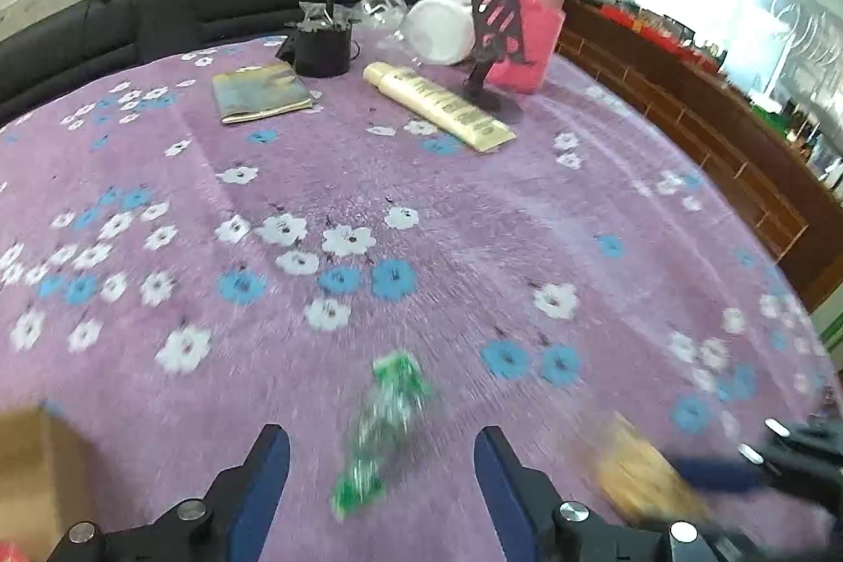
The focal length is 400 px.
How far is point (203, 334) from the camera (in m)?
0.170
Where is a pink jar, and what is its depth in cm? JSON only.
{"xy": [530, 32], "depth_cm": 27.9}
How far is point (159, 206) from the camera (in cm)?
21.2
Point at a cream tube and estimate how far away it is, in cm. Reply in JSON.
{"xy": [438, 108], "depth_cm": 27.7}
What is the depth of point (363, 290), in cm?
19.1
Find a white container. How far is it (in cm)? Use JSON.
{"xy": [441, 37], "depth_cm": 33.0}
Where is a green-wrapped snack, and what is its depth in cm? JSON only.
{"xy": [383, 426], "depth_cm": 15.6}
